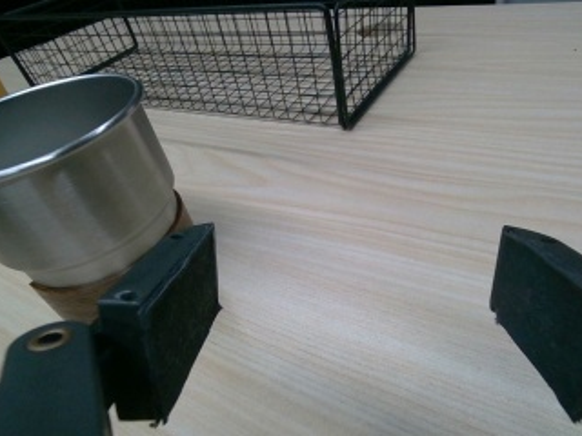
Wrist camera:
Q1. How far is the steel cup at (48,182) from me, looking through this camera (centimetres)?
A1. ~12.3 centimetres

Q2. Checking: how far is the point at (248,24) from my camera right now (centimetres)?
A2. ~54.4 centimetres

